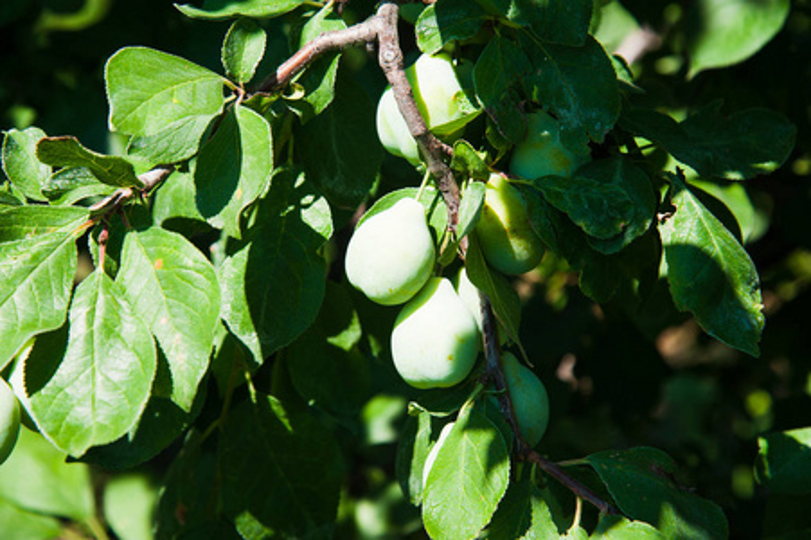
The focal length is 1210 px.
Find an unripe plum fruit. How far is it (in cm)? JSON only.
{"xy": [428, 103], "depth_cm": 40.3}
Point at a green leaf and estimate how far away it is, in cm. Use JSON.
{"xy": [277, 267], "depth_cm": 41.6}
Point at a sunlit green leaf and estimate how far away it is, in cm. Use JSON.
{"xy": [92, 369], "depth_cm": 35.6}
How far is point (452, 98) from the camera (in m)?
0.404
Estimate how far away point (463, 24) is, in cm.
39.2
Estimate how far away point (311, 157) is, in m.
0.445
